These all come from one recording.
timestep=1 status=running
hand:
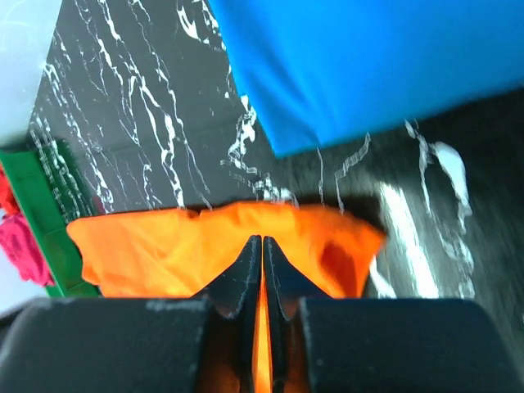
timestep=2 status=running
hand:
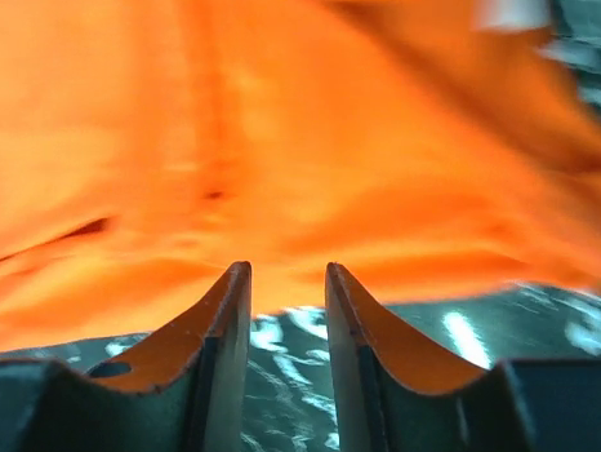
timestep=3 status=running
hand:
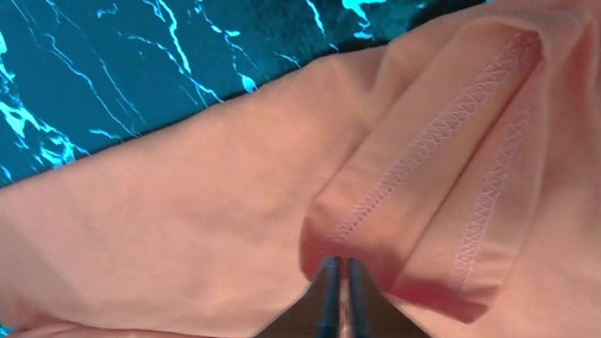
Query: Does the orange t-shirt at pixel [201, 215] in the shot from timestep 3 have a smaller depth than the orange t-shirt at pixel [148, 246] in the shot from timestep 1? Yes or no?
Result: Yes.
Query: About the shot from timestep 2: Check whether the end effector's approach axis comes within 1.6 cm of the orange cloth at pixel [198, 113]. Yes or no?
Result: No.
